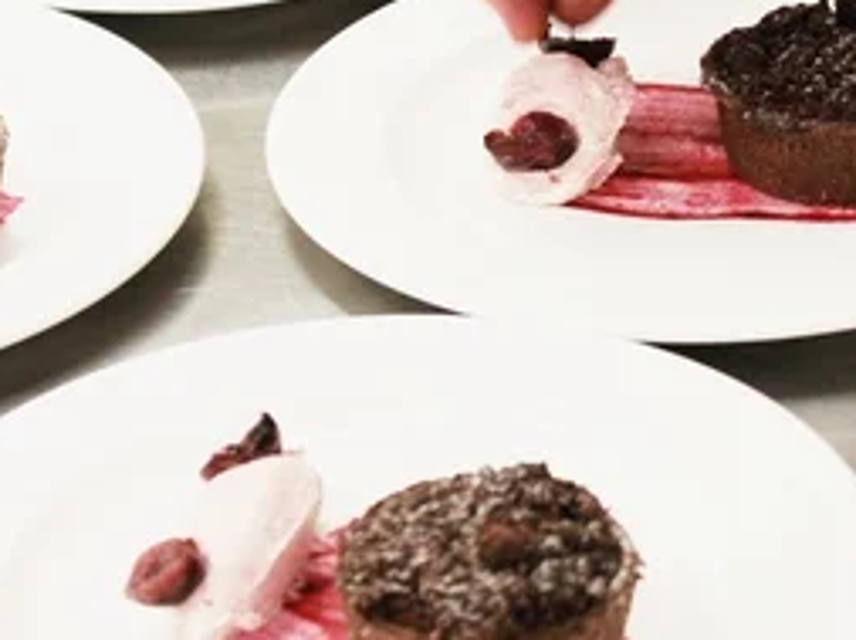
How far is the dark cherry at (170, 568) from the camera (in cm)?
167.2
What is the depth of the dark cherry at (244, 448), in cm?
176.1
